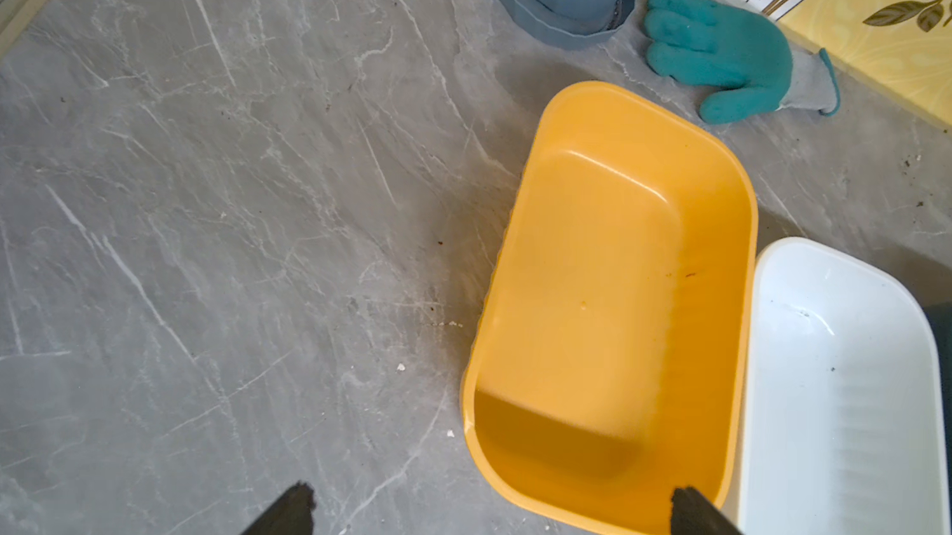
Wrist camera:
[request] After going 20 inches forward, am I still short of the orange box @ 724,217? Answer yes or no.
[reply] No
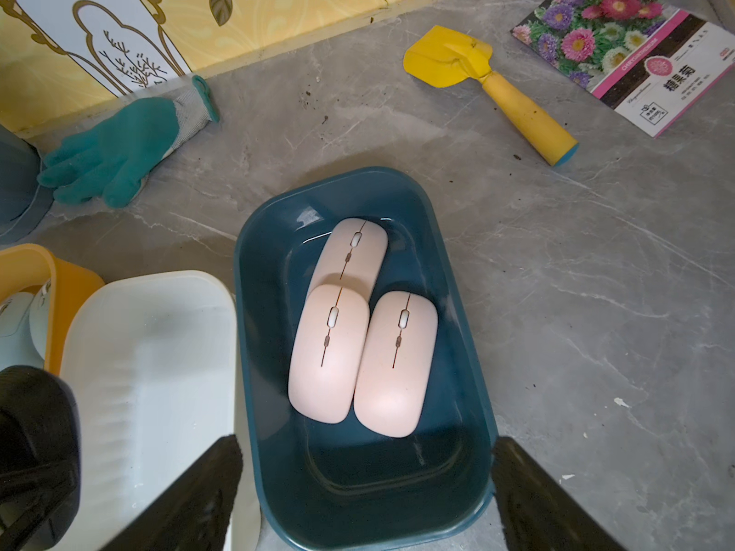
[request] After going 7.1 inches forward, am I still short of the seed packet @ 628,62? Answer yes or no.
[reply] Yes
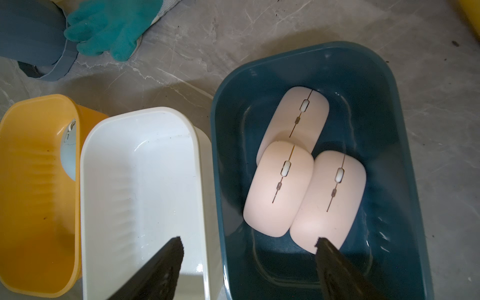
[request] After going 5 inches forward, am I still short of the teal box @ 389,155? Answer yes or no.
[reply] No
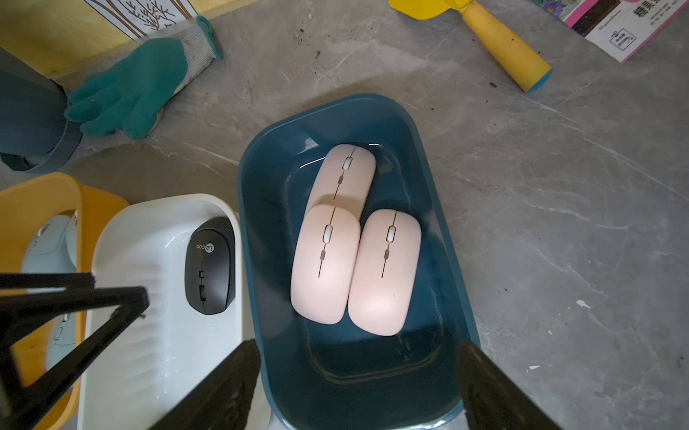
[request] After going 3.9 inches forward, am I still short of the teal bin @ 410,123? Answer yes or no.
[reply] Yes
